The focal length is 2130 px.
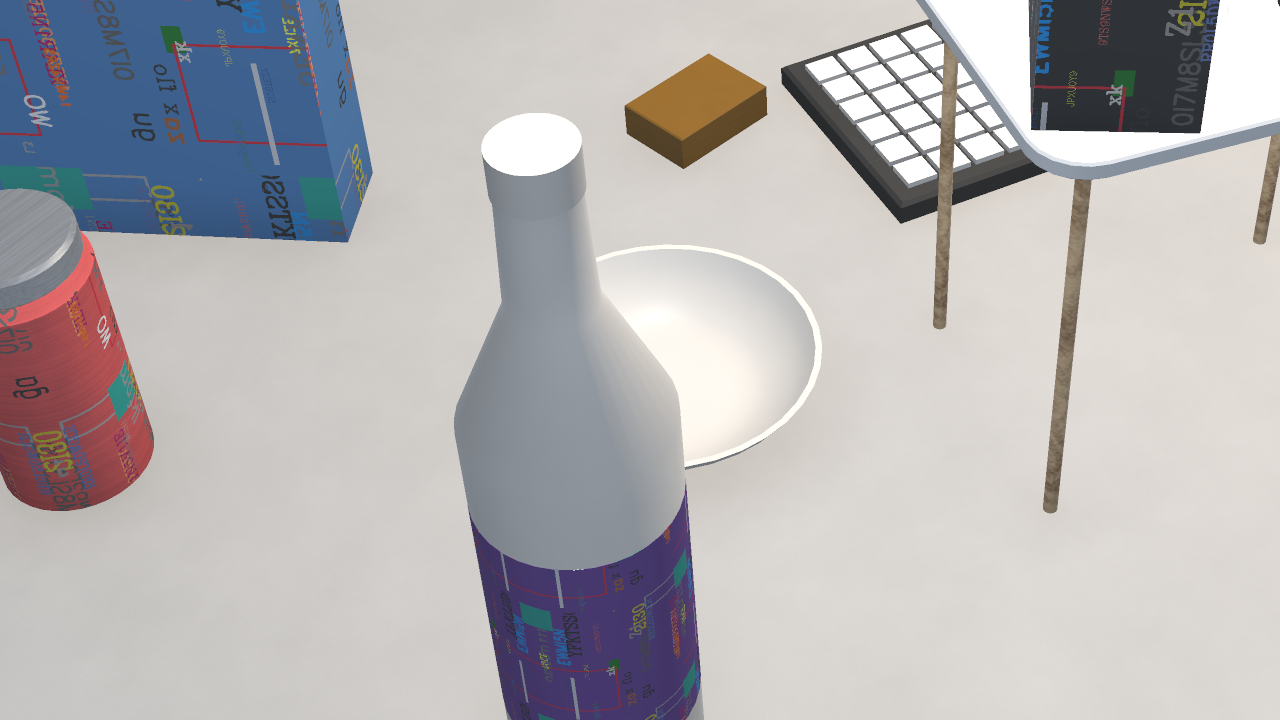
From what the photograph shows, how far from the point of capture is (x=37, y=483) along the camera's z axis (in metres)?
0.93

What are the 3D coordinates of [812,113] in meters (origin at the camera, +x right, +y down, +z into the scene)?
(0.090, -0.128, 1.110)

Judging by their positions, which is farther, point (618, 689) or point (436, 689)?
point (436, 689)

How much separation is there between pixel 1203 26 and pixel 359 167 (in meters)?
0.48

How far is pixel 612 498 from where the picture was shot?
0.69 metres

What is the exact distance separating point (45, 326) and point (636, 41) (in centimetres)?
42.0

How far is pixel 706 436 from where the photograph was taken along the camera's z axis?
0.95 metres

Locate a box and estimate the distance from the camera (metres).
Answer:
(696, 110), 1.096 metres

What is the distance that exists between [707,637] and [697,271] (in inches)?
7.97

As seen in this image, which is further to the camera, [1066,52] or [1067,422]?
[1067,422]

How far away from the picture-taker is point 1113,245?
1031 millimetres

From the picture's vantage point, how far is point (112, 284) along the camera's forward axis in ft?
3.48

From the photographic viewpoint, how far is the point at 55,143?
3.445 feet

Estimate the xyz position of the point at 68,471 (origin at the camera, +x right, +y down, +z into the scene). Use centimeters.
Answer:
(-24.8, 4.8, 92.7)

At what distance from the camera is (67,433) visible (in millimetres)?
913

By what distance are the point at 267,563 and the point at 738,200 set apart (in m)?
0.31

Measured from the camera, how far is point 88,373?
2.958ft

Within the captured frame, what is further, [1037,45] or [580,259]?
[1037,45]
